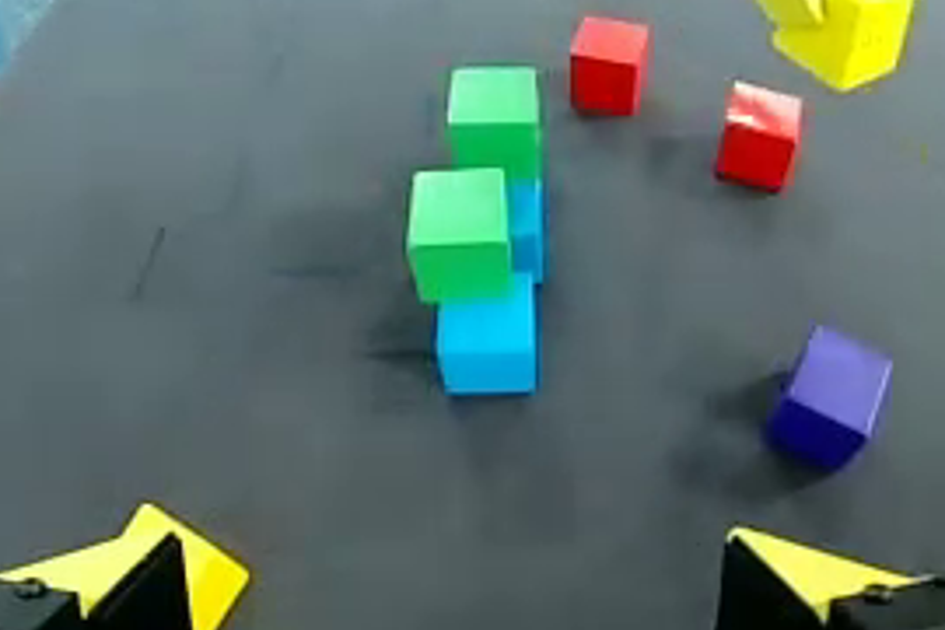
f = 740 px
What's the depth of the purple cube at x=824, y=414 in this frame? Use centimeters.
Roughly 19.9 centimeters.
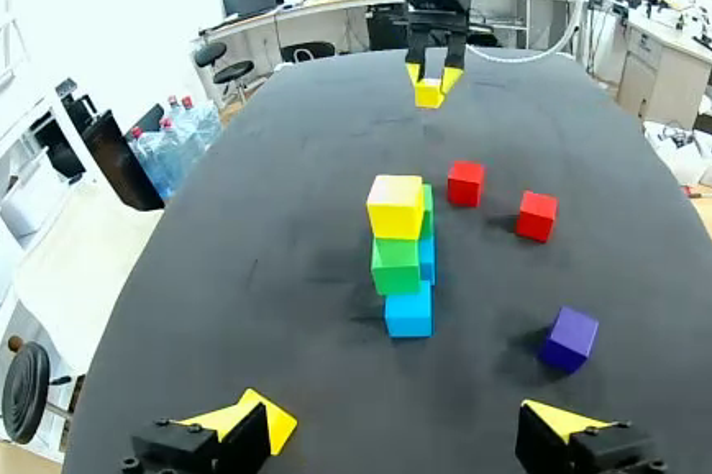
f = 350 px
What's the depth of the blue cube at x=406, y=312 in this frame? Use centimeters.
Roughly 22.8 centimeters.
